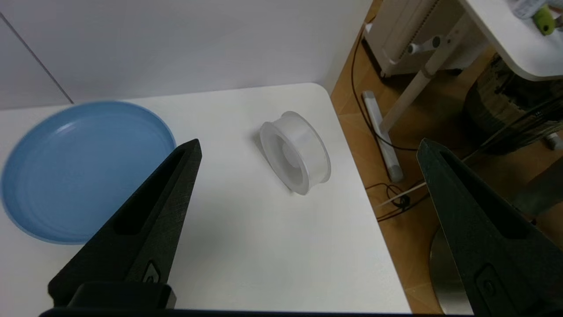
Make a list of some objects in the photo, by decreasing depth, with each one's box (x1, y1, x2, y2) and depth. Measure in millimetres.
black cable: [365, 182, 410, 209]; 1196 mm
wicker basket: [463, 55, 563, 154]; 1158 mm
blue plate: [1, 101, 175, 244]; 378 mm
white side table: [0, 84, 410, 317]; 374 mm
clear tape roll: [260, 111, 331, 195]; 328 mm

